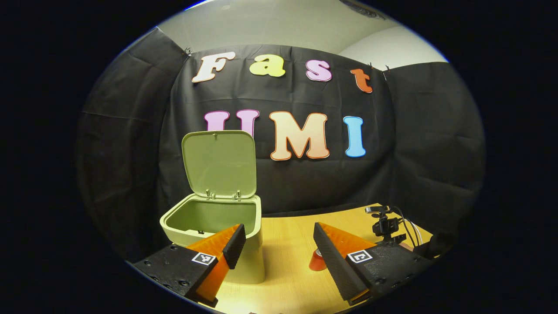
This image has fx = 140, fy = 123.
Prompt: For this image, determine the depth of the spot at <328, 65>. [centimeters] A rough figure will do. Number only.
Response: 70

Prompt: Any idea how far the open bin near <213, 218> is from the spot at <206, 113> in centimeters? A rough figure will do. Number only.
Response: 61

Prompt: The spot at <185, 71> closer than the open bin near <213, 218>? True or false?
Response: False

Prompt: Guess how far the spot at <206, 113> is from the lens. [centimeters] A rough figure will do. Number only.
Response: 65

